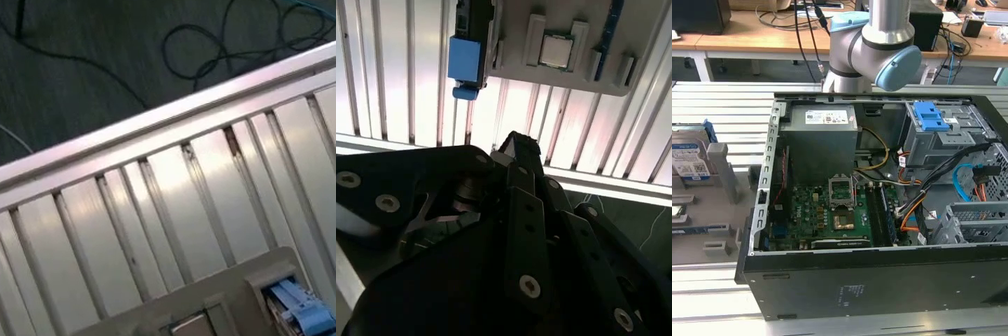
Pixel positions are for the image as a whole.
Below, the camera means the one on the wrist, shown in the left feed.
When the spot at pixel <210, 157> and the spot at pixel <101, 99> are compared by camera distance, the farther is the spot at pixel <101, 99>.
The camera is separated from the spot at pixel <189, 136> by 38.5 cm.
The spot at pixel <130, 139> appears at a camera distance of 39.9 cm.
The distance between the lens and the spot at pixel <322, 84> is 37.9 cm.
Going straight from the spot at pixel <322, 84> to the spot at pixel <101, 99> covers 95.0 cm.
